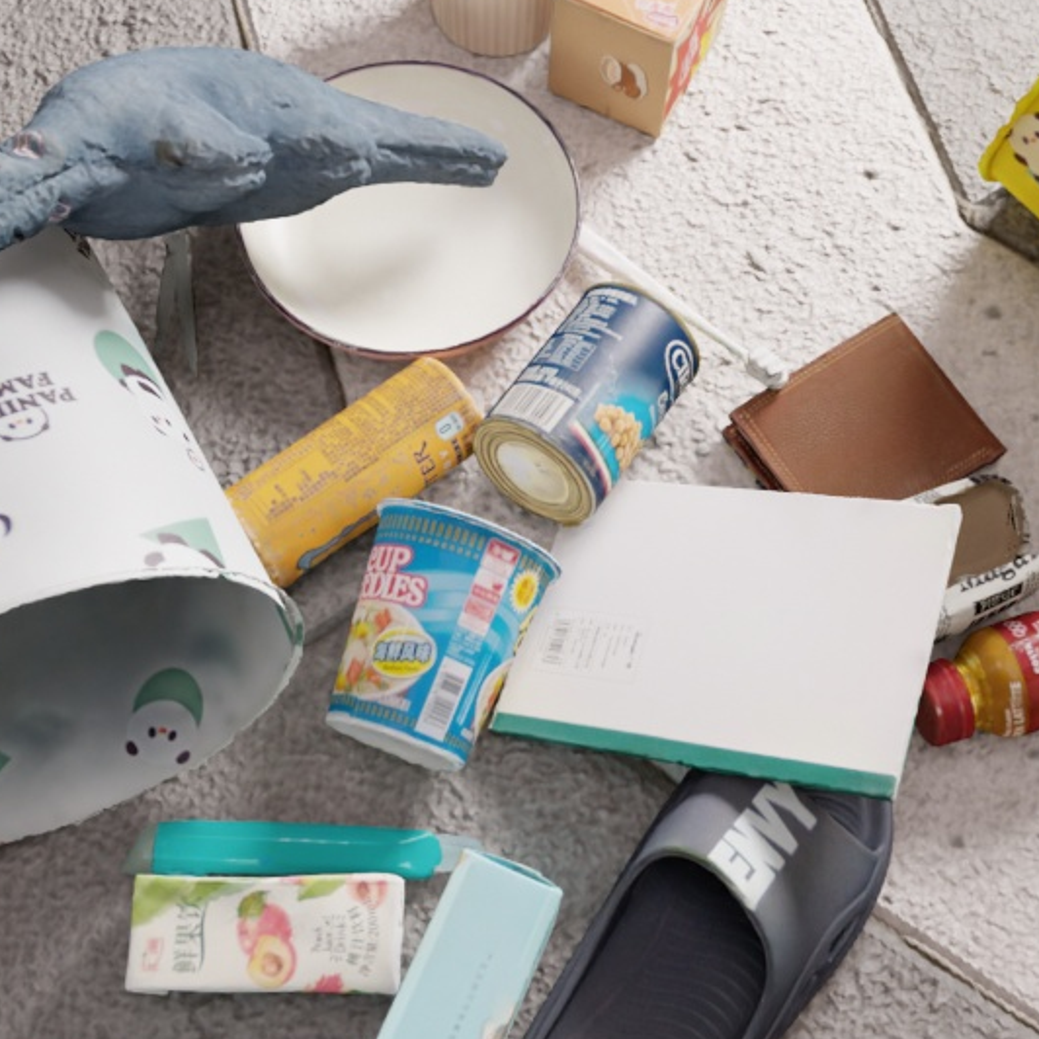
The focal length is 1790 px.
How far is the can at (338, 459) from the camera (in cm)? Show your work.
Edges: (251, 543), (467, 389)
Actual size across the line of sight: about 13.6 cm
Apparent size = sqrt((467 - 251)^2 + (543 - 389)^2) = 265 px
Distance from the camera = focal length * actual size / apparent size = 1790 * 13.6 / 265 = 91.9 cm
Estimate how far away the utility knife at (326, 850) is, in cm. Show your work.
Edges: (138, 839), (479, 846)
Actual size across the line of sight: about 16.3 cm
Apparent size = sqrt((479 - 138)^2 + (846 - 839)^2) = 341 px
Distance from the camera = focal length * actual size / apparent size = 1790 * 16.3 / 341 = 85.6 cm
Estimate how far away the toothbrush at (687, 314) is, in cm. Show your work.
Edges: (576, 233), (783, 383)
Actual size across the line of sight: about 14.1 cm
Apparent size = sqrt((783 - 576)^2 + (383 - 233)^2) = 256 px
Distance from the camera = focal length * actual size / apparent size = 1790 * 14.1 / 256 = 98.6 cm
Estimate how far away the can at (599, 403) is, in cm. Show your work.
Edges: (660, 305), (510, 502)
Actual size across the line of sight: about 12.8 cm
Apparent size = sqrt((660 - 510)^2 + (502 - 305)^2) = 248 px
Distance from the camera = focal length * actual size / apparent size = 1790 * 12.8 / 248 = 92.4 cm
